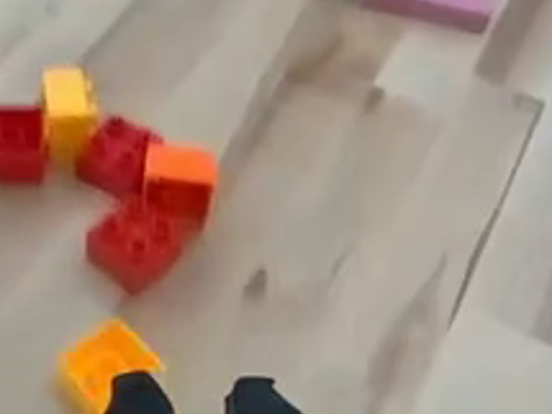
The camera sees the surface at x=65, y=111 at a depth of 39 centimeters.
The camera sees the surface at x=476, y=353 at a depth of 39 centimeters.
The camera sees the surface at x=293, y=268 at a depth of 39 centimeters.
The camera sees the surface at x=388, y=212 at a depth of 43 centimeters.
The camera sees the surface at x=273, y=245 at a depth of 40 centimeters.
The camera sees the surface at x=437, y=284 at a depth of 41 centimeters.
